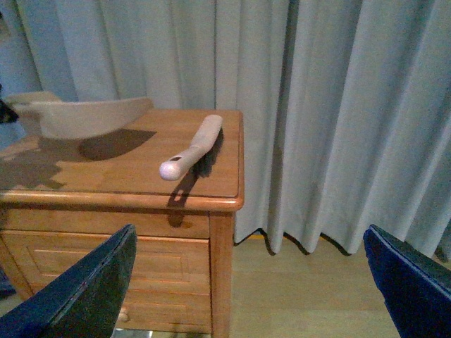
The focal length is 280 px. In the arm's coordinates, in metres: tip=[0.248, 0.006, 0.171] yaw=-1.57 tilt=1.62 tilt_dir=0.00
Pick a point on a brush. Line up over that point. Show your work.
Brush: at (190, 149)
Going straight down, the gripper lands: below the picture
Offset right in the picture ≈ -0.062 m
Offset up in the picture ≈ 0.296 m
Picture right, in the arm's axes = (cos(yaw), sin(yaw)) = (cos(-1.57), sin(-1.57)) = (0.001, -1.000)
Picture up, in the arm's axes = (-sin(yaw), cos(yaw)) = (1.000, 0.001)
Move = offset right × picture right + offset up × picture up = -0.062 × (0.001, -1.000) + 0.296 × (1.000, 0.001) = (0.296, 0.062) m
New position = tip + move = (0.248, 0.006) + (0.296, 0.062) = (0.544, 0.068) m
Length of the move = √(0.296² + 0.062²) = 0.302 m
Lined up to begin with (within 0.02 m)? 0.302 ≥ 0.02, so no
